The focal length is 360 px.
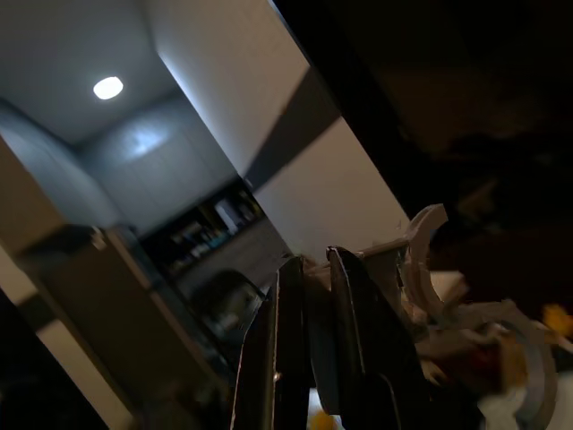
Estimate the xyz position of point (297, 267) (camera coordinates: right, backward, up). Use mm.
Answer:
(3, -94, -15)

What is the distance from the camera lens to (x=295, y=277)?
3.48 inches

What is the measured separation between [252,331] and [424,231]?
0.075m

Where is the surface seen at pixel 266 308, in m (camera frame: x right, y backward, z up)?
(-0.004, -0.082, -0.022)

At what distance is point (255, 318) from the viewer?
0.081 metres

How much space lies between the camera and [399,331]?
7.3cm

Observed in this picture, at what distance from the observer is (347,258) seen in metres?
0.095

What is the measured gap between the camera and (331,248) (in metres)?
0.102

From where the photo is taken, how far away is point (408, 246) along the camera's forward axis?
0.119 meters

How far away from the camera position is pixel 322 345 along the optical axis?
0.312 ft

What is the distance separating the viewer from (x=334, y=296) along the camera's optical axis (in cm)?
8.9

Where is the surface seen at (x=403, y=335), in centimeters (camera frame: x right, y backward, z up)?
(2.4, -7.2, -2.5)

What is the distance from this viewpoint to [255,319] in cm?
8.1
